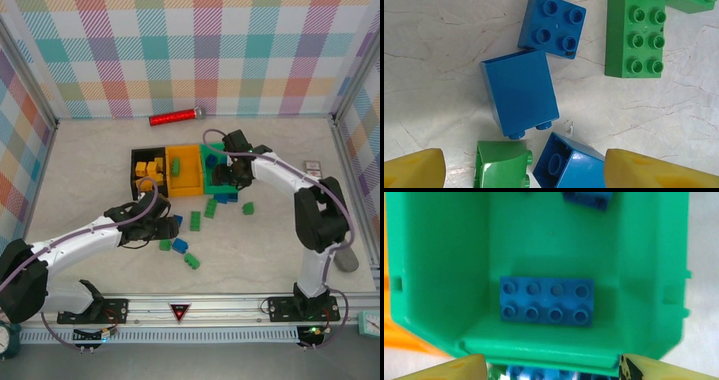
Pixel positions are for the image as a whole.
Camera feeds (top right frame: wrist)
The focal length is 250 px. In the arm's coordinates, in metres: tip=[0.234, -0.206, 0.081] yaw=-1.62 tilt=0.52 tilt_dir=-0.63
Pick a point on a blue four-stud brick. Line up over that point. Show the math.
Blue four-stud brick: pixel (552, 26)
Spot straight below the gripper: (504, 137)
Error right in the image: about 0.030 m
Error up in the image: about 0.060 m
Image right, in the arm's axes = (cos(yaw), sin(yaw)) = (cos(-1.62), sin(-1.62)) = (-0.049, -0.999)
Image up, in the arm's axes = (-sin(yaw), cos(yaw)) = (0.999, -0.049)
Move = error right * image right + error up * image up = 0.030 * (-0.049, -0.999) + 0.060 * (0.999, -0.049) = (0.058, -0.033) m
New position = tip + move = (0.234, -0.206) + (0.058, -0.033) = (0.292, -0.239) m
Length of the move = sqrt(0.058^2 + (-0.033)^2) = 0.067 m
Lined up before the move (within 0.02 m)? 0.067 >= 0.02, so no
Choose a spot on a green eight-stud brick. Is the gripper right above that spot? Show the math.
Green eight-stud brick: pixel (633, 28)
Spot straight below the gripper: (504, 137)
Error right in the image: about 0.086 m
Error up in the image: about 0.061 m
Image right, in the arm's axes = (cos(yaw), sin(yaw)) = (cos(-1.62), sin(-1.62)) = (-0.049, -0.999)
Image up, in the arm's axes = (-sin(yaw), cos(yaw)) = (0.999, -0.049)
Move = error right * image right + error up * image up = 0.086 * (-0.049, -0.999) + 0.061 * (0.999, -0.049) = (0.057, -0.089) m
New position = tip + move = (0.234, -0.206) + (0.057, -0.089) = (0.291, -0.295) m
Length of the move = sqrt(0.057^2 + (-0.089)^2) = 0.106 m
Lined up (within 0.02 m)? 0.106 >= 0.02, so no
